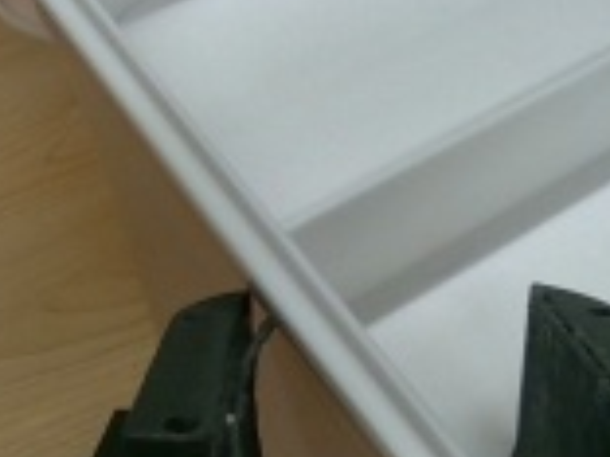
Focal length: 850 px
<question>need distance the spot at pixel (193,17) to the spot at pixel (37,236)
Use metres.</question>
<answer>0.123</answer>
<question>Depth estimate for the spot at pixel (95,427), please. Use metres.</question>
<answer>0.219</answer>
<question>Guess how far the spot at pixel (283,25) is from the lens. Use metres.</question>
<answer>0.158</answer>
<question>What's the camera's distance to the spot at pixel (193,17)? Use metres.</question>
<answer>0.155</answer>
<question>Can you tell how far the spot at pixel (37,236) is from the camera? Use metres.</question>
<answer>0.255</answer>
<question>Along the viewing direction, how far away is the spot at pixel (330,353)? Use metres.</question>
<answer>0.079</answer>
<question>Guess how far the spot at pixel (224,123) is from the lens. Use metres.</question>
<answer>0.142</answer>
